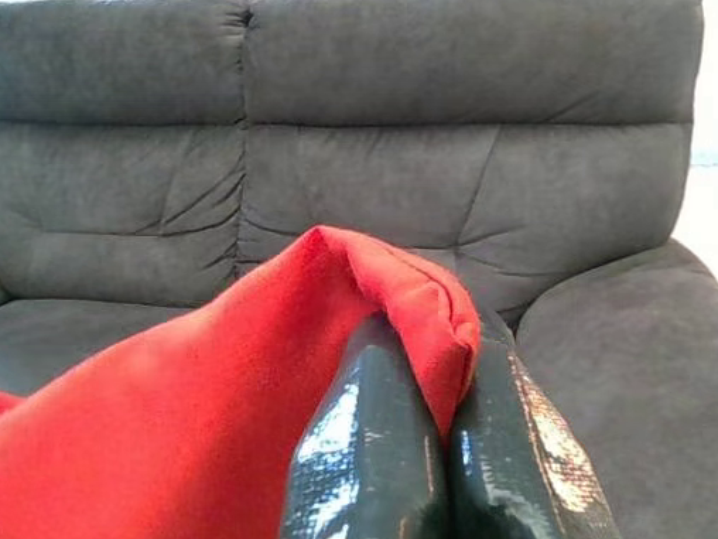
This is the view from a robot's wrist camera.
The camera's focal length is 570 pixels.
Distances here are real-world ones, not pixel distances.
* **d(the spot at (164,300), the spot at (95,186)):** 237 mm
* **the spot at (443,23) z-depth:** 852 mm
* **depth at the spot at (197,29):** 943 mm
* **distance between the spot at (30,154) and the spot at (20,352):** 389 mm
